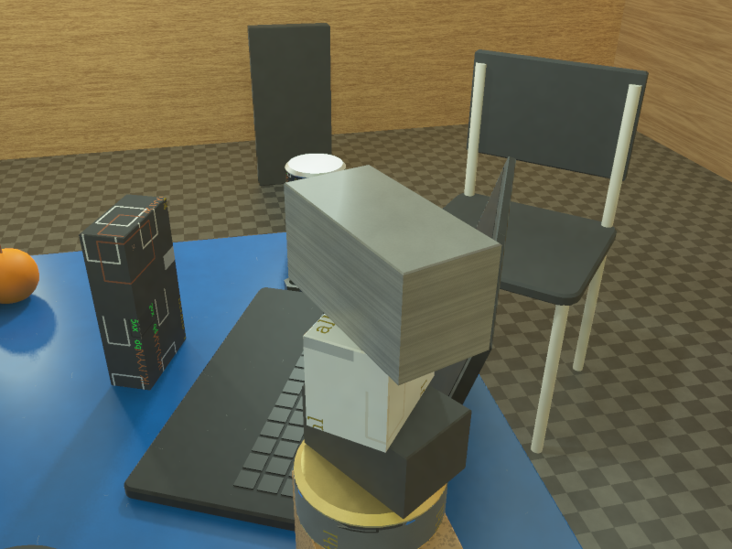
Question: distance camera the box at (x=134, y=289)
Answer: around 23.5 inches

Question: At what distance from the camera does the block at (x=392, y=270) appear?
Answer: around 10.4 inches

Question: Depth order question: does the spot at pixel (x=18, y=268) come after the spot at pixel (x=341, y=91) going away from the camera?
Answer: no

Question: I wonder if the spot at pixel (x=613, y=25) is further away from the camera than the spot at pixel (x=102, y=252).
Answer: yes

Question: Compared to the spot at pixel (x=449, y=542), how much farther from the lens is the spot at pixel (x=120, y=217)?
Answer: around 8.8 inches

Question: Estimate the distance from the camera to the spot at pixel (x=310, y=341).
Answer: around 12.5 inches

